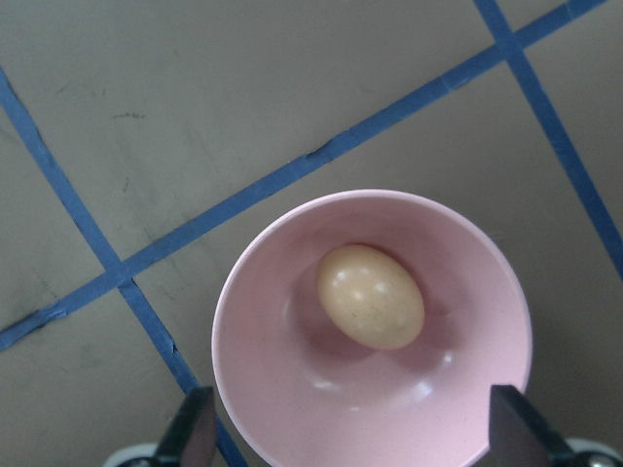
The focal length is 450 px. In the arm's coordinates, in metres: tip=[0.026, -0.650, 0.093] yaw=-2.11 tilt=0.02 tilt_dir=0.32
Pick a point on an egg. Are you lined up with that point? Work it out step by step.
Egg: pixel (371, 297)
Where the gripper would land: (340, 330)
Gap right in the image ≈ 0.014 m
Gap up in the image ≈ 0.023 m
Image right, in the arm's axes = (cos(yaw), sin(yaw)) = (cos(-2.11), sin(-2.11)) = (-0.513, -0.858)
Image up, in the arm's axes = (-sin(yaw), cos(yaw)) = (0.858, -0.513)
Move = gap right * image right + gap up * image up = 0.014 * (-0.513, -0.858) + 0.023 * (0.858, -0.513) = (0.013, -0.024) m
Goal = tip + move = (0.026, -0.650) + (0.013, -0.024) = (0.039, -0.674) m
Distance to move = sqrt(0.013^2 + (-0.024)^2) = 0.027 m
Lined up (within 0.02 m)? 0.027 >= 0.02, so no
